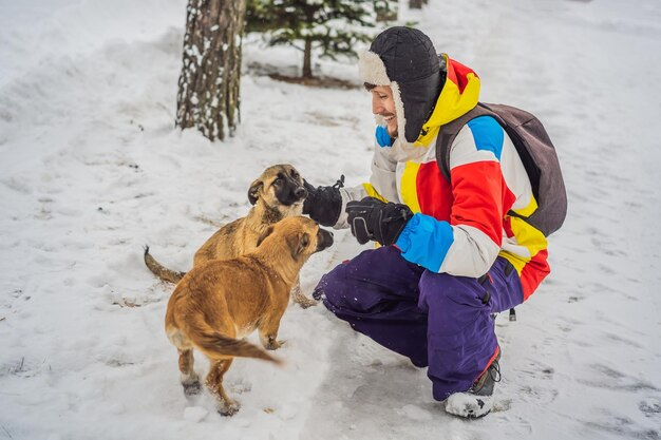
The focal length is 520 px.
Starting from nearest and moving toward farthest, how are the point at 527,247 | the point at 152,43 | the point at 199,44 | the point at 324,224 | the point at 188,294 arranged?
the point at 188,294, the point at 527,247, the point at 324,224, the point at 199,44, the point at 152,43

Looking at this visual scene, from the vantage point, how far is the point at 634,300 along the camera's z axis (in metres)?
4.25

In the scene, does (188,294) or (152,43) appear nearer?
(188,294)

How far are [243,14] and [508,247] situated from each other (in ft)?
15.2

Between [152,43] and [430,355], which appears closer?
[430,355]

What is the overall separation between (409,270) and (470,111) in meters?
1.12

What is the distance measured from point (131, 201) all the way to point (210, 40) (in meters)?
2.22

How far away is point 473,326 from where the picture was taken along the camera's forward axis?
2.89m

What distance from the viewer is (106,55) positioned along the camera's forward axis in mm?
8086

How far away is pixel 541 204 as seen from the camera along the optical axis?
3.05 metres

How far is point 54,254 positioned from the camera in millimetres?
3939

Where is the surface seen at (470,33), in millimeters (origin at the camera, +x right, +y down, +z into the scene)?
(4134, -5522, 15508)

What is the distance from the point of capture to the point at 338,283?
3.68 metres

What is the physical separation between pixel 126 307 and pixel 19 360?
0.73 meters

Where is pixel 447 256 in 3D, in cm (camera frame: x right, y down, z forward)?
(60, 19, 271)

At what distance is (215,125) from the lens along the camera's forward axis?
633 centimetres

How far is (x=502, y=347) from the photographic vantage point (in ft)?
11.6

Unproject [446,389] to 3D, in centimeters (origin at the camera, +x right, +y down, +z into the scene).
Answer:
(64, 94, 290)

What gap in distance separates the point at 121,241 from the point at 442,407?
9.31ft

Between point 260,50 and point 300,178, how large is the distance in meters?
8.45

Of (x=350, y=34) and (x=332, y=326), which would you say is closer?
(x=332, y=326)

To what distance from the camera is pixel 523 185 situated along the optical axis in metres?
2.99

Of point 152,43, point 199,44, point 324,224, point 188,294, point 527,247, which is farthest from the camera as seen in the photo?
point 152,43
